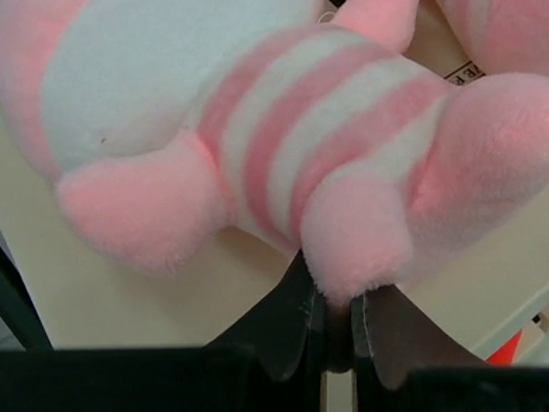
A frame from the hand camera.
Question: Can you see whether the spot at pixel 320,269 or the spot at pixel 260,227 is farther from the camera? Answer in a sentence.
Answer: I'd go with the spot at pixel 260,227.

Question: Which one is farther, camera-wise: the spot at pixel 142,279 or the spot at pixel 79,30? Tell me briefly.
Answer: The spot at pixel 142,279.

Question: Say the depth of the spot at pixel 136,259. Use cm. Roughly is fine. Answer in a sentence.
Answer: The depth is 14 centimeters.

